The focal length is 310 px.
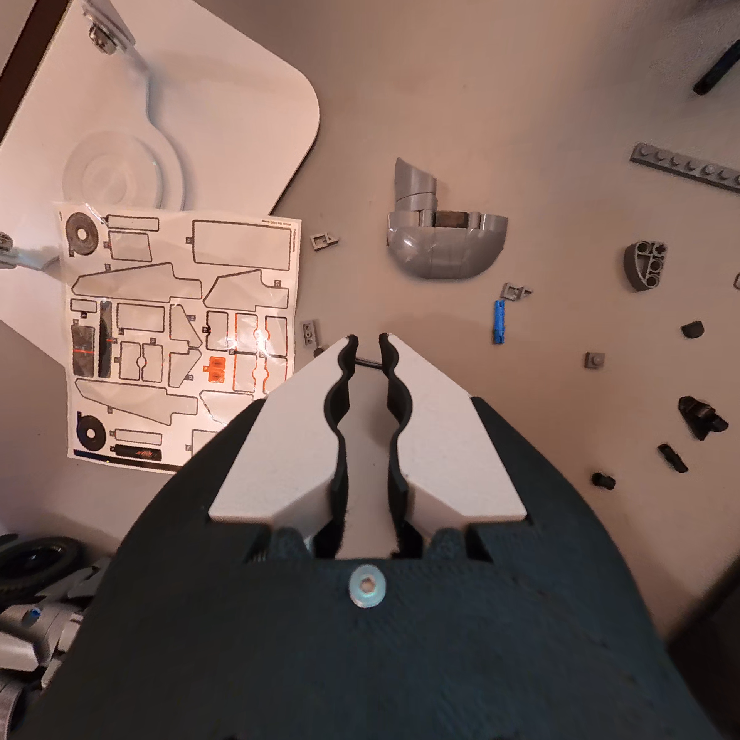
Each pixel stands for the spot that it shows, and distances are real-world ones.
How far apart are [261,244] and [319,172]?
0.054 metres

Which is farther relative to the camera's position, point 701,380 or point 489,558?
point 701,380

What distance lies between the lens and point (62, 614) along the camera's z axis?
6.44 inches

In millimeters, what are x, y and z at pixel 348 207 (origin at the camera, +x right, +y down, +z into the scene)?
(-12, -95, 181)

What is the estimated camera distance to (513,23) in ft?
0.546

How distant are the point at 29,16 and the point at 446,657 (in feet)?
1.221

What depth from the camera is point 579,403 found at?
175 millimetres

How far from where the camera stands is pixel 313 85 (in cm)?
17.9

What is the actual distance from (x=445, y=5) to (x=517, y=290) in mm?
159

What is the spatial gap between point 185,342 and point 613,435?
25.6cm

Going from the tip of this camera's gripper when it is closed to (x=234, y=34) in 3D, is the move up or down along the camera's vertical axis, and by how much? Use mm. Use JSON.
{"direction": "up", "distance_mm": 177}

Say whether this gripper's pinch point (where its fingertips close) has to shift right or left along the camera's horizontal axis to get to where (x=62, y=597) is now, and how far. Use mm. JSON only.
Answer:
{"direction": "left", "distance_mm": 173}

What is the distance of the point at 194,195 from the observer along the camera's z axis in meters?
0.186

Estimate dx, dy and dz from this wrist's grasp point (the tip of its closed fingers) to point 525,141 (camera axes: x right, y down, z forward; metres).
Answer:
(0.085, -0.109, 0.018)

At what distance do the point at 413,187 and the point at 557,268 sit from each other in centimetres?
9.1

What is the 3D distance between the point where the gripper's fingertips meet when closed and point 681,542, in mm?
208

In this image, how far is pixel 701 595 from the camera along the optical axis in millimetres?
173

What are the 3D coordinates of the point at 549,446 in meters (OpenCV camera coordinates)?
(0.103, 0.044, 0.178)

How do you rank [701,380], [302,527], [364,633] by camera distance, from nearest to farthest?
[364,633], [302,527], [701,380]

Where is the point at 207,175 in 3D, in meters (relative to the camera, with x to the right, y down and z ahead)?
(-0.097, -0.116, 0.184)

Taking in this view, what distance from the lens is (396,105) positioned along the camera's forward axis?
0.574 ft

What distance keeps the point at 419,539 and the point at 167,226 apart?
0.236 metres

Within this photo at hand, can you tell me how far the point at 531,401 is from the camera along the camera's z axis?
17.7cm

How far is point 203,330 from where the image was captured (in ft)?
0.622

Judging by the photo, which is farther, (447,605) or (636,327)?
(636,327)

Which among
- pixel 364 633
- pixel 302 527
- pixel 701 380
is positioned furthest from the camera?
pixel 701 380

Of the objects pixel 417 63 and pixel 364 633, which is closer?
pixel 364 633
